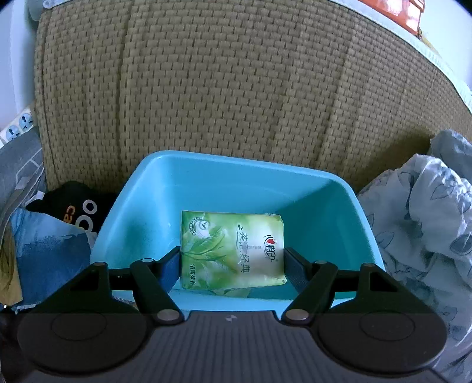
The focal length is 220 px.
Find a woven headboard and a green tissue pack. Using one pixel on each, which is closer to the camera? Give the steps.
Woven headboard: at (302, 83), depth ~ 29.3 cm
Green tissue pack: at (227, 250), depth ~ 12.8 cm
Depths: 12.8 < 29.3
Answer: green tissue pack
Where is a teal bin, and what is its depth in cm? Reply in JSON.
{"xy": [325, 221], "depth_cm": 28.2}
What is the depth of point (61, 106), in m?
0.274
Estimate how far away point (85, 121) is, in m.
0.299
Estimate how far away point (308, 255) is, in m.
0.312
